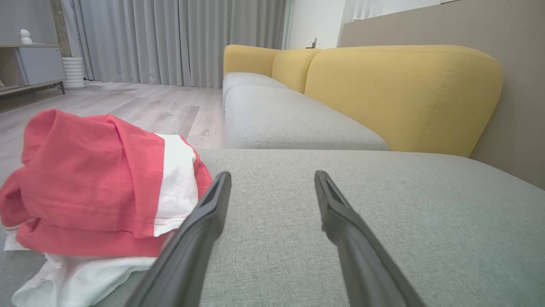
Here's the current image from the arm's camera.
Question: More than 50 cm between the camera and the spot at pixel (x=421, y=72)? True or false?
Answer: true

Question: nearer the camera? the spot at pixel (x=454, y=34) or the spot at pixel (x=208, y=108)
Answer: spot at pixel (x=454, y=34)

Question: Using depth, how far is the spot at pixel (x=319, y=254) from the spot at pixel (x=285, y=39) in cm? Leave out the unit.
Answer: 353.2

Question: Find the depth of the spot at pixel (x=424, y=70). Report lengths in cm. Leave out the unit.
Answer: 67.3

Question: What depth would a depth sensor at the camera report for the spot at pixel (x=285, y=39) in cm? Leave out the unit.
Answer: 314.2

